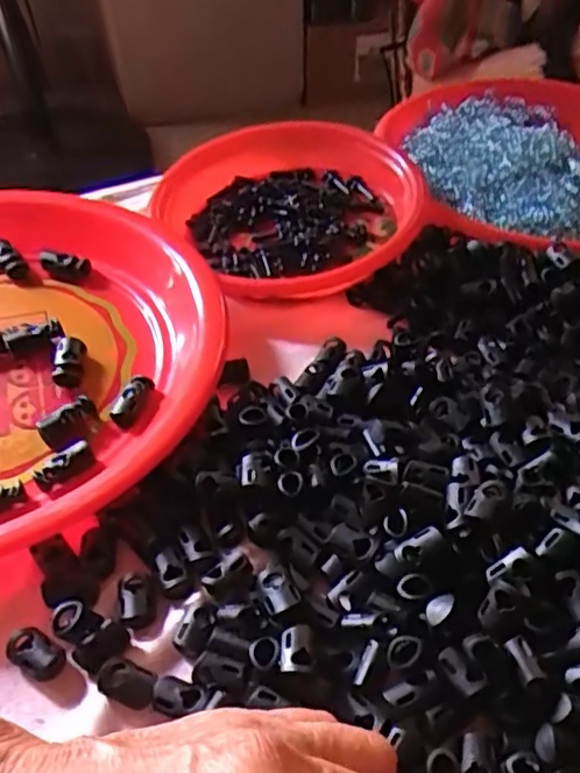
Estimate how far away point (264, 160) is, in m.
0.41
